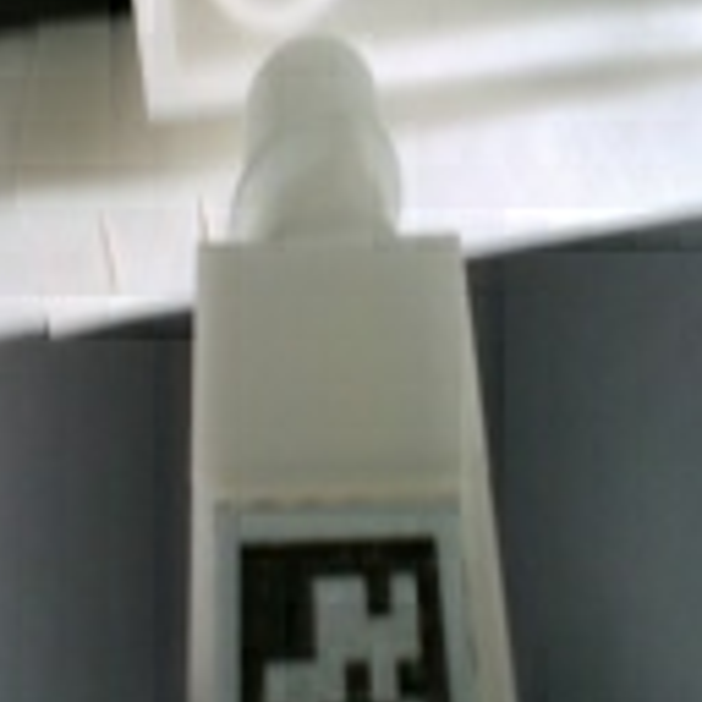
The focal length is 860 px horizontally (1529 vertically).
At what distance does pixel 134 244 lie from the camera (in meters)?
0.173

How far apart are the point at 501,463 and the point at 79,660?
0.148 meters

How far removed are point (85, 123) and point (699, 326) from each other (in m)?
0.168

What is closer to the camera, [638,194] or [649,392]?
[638,194]

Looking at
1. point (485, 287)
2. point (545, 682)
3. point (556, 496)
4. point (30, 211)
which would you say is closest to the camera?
point (30, 211)

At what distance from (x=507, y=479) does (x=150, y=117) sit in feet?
0.456

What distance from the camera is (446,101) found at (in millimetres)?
169

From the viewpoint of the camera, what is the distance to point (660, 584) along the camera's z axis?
303 mm

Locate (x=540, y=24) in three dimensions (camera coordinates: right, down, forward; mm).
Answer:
(35, -34, 166)

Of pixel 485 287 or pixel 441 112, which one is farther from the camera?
pixel 485 287

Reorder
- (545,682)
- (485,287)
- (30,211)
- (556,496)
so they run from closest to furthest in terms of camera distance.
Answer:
(30,211), (485,287), (556,496), (545,682)

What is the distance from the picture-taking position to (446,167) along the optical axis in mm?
174

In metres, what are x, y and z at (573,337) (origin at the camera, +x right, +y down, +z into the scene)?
(0.061, -0.002, 0.244)

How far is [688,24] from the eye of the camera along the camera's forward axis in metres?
0.168

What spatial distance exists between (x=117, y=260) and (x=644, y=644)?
0.221 meters

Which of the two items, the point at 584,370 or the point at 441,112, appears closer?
the point at 441,112

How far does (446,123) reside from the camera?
0.170 meters

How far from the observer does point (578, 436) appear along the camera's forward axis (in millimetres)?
263

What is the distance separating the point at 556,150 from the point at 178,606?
163mm

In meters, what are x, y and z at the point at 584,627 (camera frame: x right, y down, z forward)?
(0.082, 0.055, 0.310)

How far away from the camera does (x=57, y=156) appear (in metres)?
0.170

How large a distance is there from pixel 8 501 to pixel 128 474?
1.47 inches

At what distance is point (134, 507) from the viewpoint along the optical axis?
25.8cm
